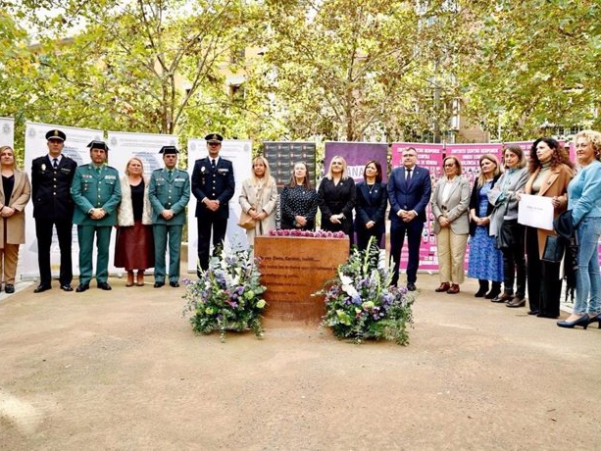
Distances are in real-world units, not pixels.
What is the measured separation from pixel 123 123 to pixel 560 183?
10.9 meters

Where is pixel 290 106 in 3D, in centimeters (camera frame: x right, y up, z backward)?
(-28, 337, -1606)

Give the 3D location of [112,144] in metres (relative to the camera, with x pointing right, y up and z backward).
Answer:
(-3.00, 1.29, -8.98)

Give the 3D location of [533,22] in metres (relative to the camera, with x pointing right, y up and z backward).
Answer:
(3.57, 3.11, -8.78)

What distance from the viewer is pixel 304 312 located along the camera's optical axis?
5.39 meters

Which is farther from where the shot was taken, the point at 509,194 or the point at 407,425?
the point at 509,194

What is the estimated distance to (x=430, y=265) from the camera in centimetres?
1016

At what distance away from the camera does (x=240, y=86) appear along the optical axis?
1610 centimetres

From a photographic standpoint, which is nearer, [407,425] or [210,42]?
[407,425]

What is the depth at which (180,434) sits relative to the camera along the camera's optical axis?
2.99 metres

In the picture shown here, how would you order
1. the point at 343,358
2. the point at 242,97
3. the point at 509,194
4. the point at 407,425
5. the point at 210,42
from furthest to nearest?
the point at 242,97, the point at 210,42, the point at 509,194, the point at 343,358, the point at 407,425

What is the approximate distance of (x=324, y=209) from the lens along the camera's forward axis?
7.78m

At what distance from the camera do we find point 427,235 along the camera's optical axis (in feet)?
33.0

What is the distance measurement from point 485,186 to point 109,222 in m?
5.20

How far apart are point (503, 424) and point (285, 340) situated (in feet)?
7.13

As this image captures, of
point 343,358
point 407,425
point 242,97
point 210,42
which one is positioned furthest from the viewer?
point 242,97

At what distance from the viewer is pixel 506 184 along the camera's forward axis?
7.20 metres

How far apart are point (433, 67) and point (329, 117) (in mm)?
3142

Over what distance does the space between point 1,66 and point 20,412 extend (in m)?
10.8

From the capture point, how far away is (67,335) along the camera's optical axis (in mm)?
5116

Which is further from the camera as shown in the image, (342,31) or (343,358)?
(342,31)

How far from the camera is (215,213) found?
8.13 meters

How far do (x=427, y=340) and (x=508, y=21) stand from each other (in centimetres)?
704
